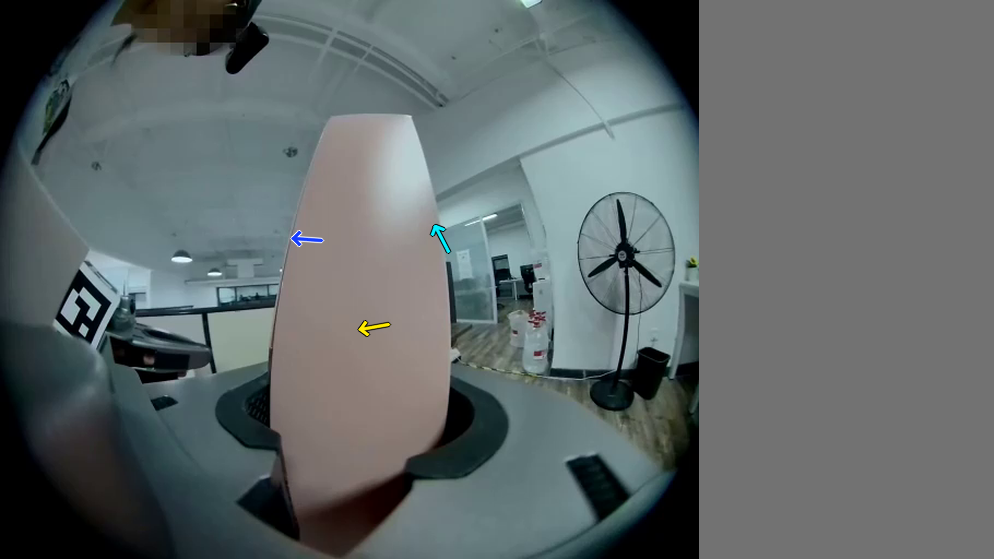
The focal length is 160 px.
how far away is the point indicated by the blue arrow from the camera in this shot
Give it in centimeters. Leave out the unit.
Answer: 6.3
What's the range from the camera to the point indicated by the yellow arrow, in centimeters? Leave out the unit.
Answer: 5.5
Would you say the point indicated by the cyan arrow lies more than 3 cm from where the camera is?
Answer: Yes.
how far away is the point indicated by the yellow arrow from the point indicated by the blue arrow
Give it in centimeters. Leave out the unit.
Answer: 4.4
